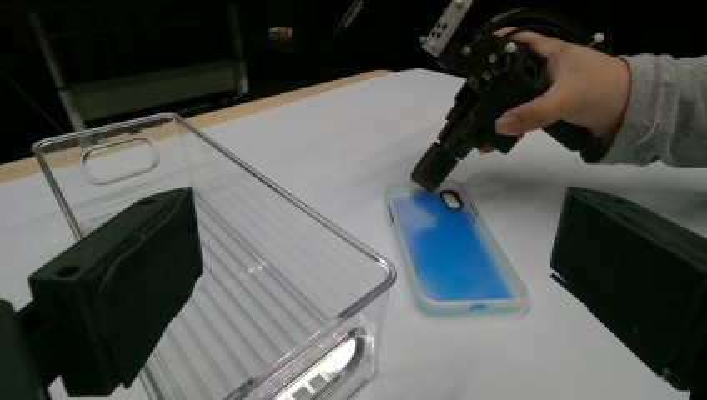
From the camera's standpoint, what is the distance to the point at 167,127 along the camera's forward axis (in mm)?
304

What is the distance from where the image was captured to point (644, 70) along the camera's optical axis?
26.5 cm

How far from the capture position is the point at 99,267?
5.9 centimetres

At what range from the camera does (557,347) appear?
21.3 centimetres

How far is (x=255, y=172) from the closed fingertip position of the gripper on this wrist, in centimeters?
13.2

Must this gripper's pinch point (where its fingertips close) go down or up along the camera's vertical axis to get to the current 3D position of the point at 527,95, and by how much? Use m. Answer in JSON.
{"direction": "up", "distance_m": 0.080}

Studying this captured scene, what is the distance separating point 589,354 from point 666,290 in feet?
0.589

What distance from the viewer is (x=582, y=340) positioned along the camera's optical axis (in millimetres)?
217

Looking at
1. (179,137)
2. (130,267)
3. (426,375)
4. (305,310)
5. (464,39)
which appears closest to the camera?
(130,267)

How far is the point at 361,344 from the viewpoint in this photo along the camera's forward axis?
0.159 meters

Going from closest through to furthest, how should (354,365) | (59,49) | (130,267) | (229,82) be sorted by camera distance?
1. (130,267)
2. (354,365)
3. (59,49)
4. (229,82)

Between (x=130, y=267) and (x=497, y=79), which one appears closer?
(x=130, y=267)

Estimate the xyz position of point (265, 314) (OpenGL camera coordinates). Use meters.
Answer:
(-0.054, -0.072, -0.226)

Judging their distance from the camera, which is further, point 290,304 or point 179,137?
point 179,137

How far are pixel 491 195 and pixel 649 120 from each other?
13.2cm

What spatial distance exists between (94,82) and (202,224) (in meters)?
1.588

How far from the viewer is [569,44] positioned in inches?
10.92

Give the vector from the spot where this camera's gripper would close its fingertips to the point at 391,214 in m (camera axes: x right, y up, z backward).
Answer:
(0.024, -0.010, -0.206)

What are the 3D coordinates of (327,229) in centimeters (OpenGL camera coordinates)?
(-1.3, -1.5, -18.4)

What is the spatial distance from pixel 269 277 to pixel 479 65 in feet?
0.728

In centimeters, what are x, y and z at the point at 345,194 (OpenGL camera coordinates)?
(-0.6, 0.6, -34.4)

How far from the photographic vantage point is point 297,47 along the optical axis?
1984 millimetres

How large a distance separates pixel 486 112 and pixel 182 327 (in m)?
0.259

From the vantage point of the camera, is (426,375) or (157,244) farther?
(426,375)

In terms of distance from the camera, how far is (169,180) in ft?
1.081

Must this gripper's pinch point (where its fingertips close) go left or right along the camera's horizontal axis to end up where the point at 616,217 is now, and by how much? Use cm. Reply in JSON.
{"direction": "right", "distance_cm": 4.7}

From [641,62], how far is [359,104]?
13.94 inches
